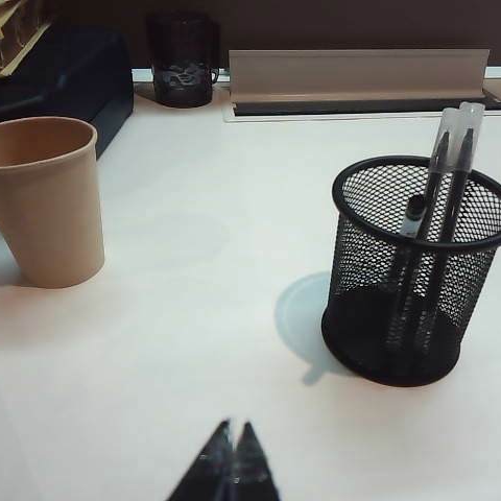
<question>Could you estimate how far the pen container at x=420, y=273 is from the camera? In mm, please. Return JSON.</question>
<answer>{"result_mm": 217}</answer>
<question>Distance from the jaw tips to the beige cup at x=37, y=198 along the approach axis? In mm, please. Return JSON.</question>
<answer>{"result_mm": 186}</answer>
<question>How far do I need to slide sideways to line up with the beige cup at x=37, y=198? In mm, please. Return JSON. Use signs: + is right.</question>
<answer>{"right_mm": -131}</answer>
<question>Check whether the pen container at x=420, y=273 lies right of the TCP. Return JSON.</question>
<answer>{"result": true}</answer>
